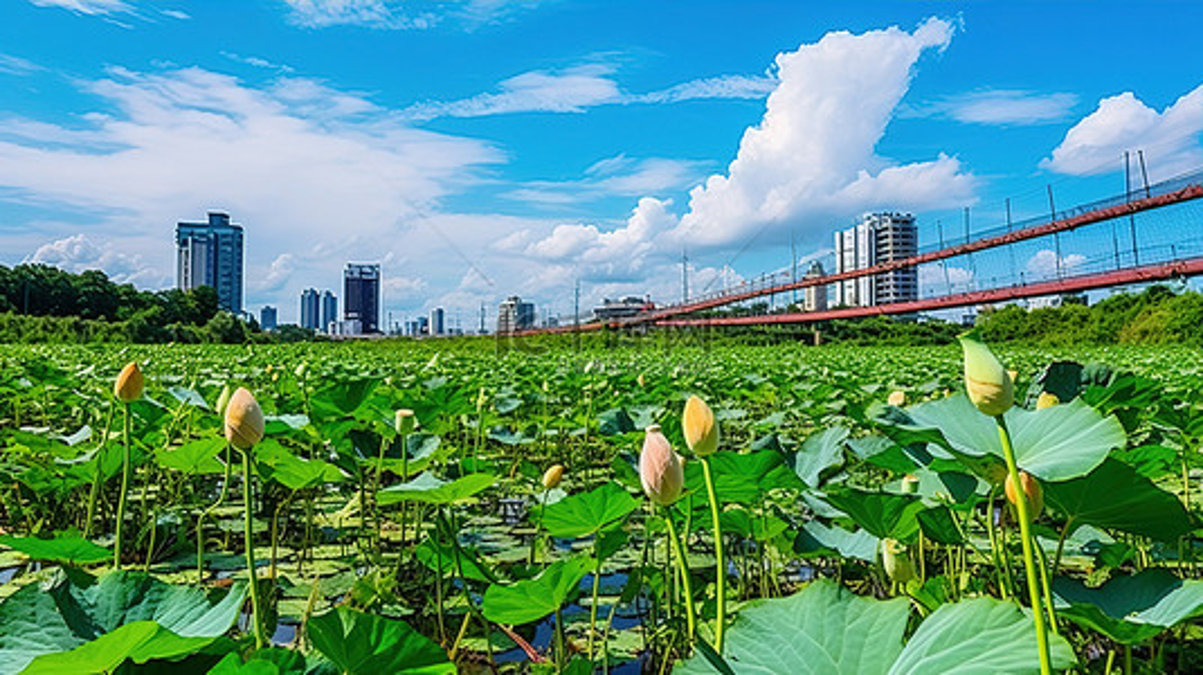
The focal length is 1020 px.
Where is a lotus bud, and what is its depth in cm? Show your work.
Location: (986, 376)
Edges: (965, 334), (1001, 412)
Apparent size = sqrt((1001 - 965)^2 + (412 - 334)^2) = 86 px
Actual size: about 11.9 cm
Depth = focal length * actual size / apparent size = 1020 * 11.9 / 86 = 141.1 cm
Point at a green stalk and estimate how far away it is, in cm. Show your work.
Location: (250, 554)
Edges: (243, 451), (259, 646)
Apparent size = sqrt((259 - 243)^2 + (646 - 451)^2) = 196 px
Actual size: about 36.3 cm
Depth = focal length * actual size / apparent size = 1020 * 36.3 / 196 = 188.9 cm
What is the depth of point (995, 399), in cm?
140.5
